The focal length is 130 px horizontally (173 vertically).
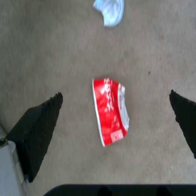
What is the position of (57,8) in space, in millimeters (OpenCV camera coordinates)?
(-129, -214, 431)

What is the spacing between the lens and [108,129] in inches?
16.74

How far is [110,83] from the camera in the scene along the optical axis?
416 millimetres

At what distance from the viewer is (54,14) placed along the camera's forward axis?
431 millimetres

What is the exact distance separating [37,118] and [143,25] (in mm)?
450

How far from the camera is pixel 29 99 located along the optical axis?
0.431 m

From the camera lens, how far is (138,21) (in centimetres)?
44.5

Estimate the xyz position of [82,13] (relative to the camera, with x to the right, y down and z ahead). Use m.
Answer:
(-0.051, -0.206, 0.434)

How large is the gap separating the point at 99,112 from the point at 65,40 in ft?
0.671

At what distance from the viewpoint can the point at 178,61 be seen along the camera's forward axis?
459 millimetres

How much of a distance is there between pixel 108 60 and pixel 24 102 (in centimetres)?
28.4

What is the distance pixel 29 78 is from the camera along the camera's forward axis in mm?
430

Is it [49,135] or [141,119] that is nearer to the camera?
[49,135]

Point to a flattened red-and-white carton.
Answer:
(110, 111)

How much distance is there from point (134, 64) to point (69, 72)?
21.8 centimetres

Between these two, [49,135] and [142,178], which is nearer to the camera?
[49,135]

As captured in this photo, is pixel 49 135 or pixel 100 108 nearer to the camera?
pixel 49 135

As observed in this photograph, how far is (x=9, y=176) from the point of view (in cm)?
6.7
